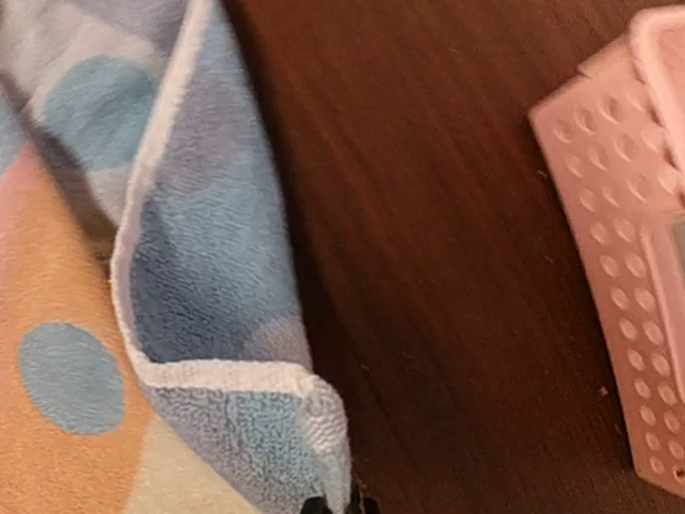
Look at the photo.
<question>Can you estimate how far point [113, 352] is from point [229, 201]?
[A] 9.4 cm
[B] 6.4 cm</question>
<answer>B</answer>
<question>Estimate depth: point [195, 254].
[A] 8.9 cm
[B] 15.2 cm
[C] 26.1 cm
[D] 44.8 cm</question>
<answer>B</answer>
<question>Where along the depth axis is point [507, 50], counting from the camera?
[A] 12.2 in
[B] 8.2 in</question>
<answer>B</answer>
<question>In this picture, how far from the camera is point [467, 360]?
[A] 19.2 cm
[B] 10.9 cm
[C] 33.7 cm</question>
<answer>A</answer>
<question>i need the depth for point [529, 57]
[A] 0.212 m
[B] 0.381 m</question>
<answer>A</answer>
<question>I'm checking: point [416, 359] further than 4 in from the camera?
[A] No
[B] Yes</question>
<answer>B</answer>
